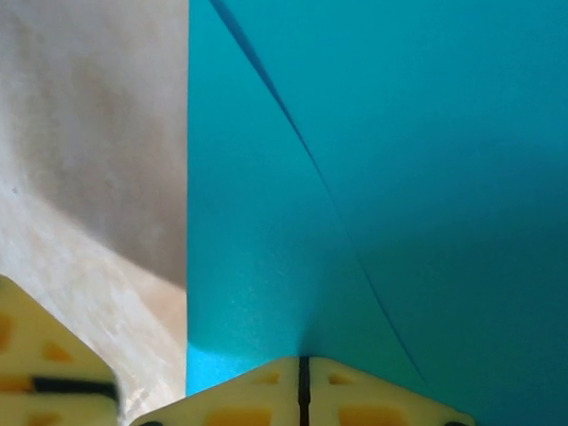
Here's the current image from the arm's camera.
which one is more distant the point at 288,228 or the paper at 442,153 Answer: The point at 288,228.
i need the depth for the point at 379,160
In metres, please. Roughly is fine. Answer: 0.07 metres.
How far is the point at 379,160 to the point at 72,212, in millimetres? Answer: 125 millimetres.
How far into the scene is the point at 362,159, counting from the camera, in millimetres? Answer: 70 millimetres.
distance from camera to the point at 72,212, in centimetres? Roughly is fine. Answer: 15 centimetres.
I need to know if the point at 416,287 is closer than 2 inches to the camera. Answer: No.
